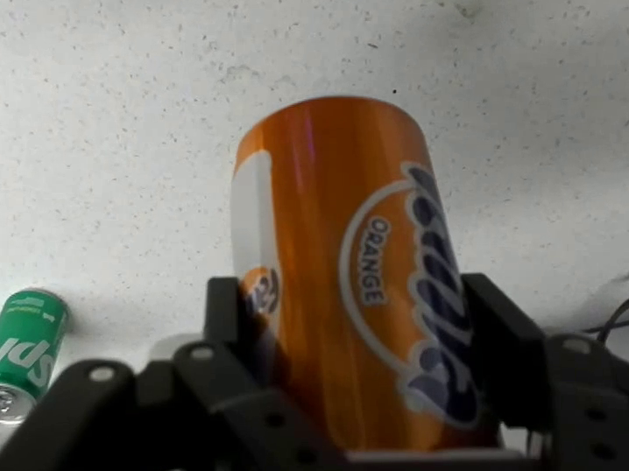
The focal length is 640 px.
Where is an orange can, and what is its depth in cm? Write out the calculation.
Position in the image: (338, 222)
Endpoints: (252, 309), (454, 257)
Span in the image = √((454 - 252)² + (309 - 257)²) = 209 px
True span ≈ 4.8 cm
Distance from the camera = focal length × true span / span in the image = 640 × 4.8 / 209 = 14.7 cm
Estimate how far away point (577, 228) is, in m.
0.484
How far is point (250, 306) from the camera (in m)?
0.147
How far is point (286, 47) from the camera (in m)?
0.402
